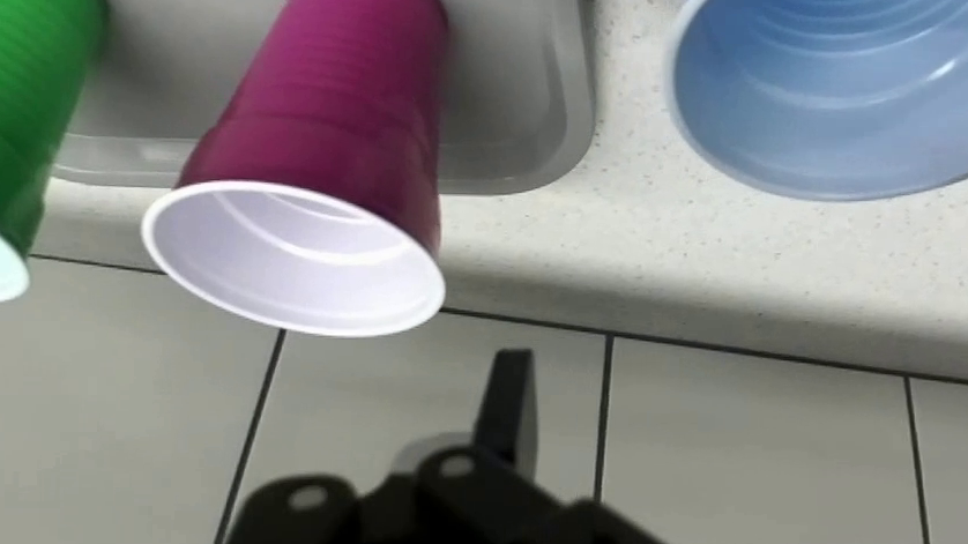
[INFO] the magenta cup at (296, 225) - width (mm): 76
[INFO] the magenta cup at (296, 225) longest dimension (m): 0.131
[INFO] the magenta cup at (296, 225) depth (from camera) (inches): 12.2
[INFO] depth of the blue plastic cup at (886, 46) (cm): 23.5
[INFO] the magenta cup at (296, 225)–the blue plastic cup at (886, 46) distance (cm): 21.1
